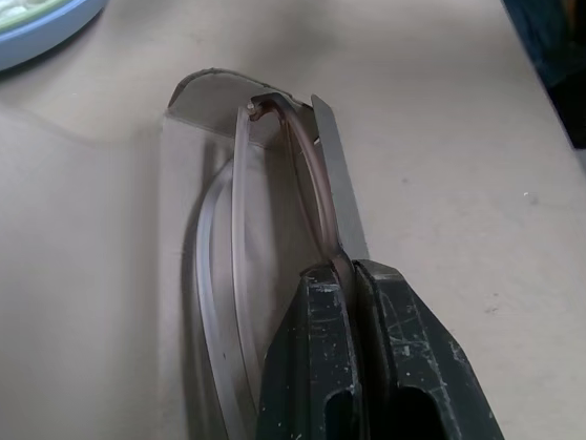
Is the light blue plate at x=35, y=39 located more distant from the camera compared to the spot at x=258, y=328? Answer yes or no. yes
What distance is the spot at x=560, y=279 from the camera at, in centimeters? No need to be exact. roughly 13 centimeters
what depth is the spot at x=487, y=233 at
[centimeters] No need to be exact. roughly 14 centimeters
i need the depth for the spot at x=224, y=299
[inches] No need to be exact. roughly 4 inches
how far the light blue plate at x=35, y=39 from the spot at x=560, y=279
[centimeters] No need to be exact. roughly 19 centimeters
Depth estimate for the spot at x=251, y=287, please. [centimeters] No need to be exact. roughly 11 centimeters
